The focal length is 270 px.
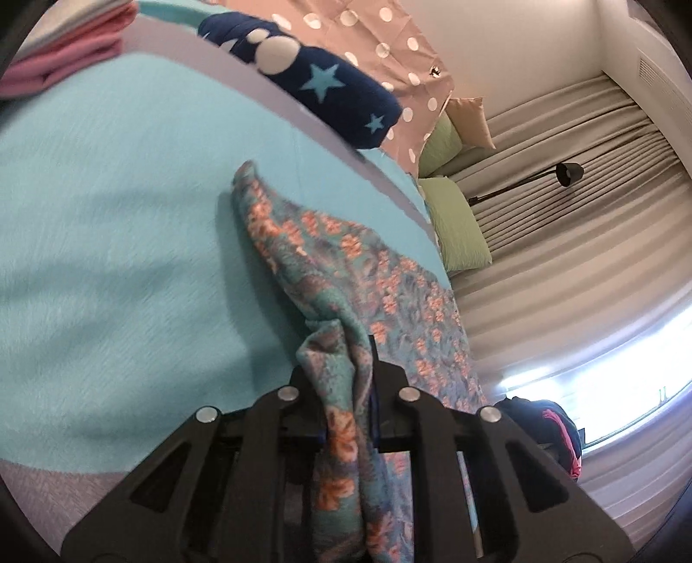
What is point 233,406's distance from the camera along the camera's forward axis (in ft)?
0.305

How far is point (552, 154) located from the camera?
3.700 feet

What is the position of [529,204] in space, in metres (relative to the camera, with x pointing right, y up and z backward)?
(1.022, 0.393, -1.191)

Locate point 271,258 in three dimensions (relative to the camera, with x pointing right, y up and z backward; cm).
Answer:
(-3.5, 0.8, -12.2)

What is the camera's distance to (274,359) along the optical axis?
120mm

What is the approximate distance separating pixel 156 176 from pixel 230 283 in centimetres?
6.3

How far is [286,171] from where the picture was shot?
0.612 ft

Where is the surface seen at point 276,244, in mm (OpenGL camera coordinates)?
(-33, 14, -122)

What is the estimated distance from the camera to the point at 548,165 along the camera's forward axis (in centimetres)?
114.4

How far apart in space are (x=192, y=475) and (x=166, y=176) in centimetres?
11.8

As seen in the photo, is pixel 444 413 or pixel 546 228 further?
pixel 546 228

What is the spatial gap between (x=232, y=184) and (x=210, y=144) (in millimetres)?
30

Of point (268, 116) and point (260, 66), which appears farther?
point (260, 66)

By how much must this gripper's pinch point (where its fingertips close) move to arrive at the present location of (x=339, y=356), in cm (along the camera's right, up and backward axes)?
(-0.2, 0.6, 3.9)

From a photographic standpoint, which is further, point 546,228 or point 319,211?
point 546,228

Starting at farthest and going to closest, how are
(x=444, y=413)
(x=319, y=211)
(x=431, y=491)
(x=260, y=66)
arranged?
(x=260, y=66) > (x=319, y=211) > (x=444, y=413) > (x=431, y=491)

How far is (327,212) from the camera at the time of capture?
21.1 centimetres

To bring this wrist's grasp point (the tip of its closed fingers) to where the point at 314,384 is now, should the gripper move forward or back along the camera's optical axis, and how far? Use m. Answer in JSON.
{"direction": "back", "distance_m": 0.049}

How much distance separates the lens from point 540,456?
0.043 meters

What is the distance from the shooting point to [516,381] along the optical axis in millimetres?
1148

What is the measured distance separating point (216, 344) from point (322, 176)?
0.184 m

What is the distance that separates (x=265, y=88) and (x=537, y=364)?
1.561m

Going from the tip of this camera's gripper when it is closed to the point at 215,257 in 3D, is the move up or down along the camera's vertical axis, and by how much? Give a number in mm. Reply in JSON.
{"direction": "up", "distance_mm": 43}

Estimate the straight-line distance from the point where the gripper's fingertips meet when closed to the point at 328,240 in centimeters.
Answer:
8.0

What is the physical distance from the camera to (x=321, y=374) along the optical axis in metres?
0.082

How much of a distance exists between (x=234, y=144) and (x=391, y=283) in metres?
0.172

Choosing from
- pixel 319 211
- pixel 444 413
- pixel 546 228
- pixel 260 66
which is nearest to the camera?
pixel 444 413
